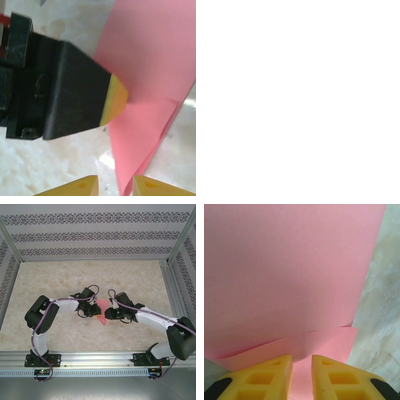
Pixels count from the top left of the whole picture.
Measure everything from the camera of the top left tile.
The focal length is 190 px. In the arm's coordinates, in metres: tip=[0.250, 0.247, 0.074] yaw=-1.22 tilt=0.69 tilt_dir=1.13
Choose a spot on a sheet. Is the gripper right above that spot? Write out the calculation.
Sheet: pixel (167, 49)
Going straight down, the gripper lands at: (156, 158)
Offset right in the image ≈ 0.011 m
Offset up in the image ≈ 0.085 m
Image right, in the arm's axes = (cos(yaw), sin(yaw)) = (cos(-1.22), sin(-1.22)) = (0.344, -0.939)
Image up, in the arm's axes = (-sin(yaw), cos(yaw)) = (0.939, 0.344)
Move = offset right × image right + offset up × image up = 0.011 × (0.344, -0.939) + 0.085 × (0.939, 0.344) = (0.084, 0.019) m
Goal = tip + move = (0.250, 0.247) + (0.084, 0.019) = (0.334, 0.266) m
Distance to move = √(0.084² + 0.019²) = 0.086 m
Lined up (within 0.02 m)? 0.086 ≥ 0.02, so no
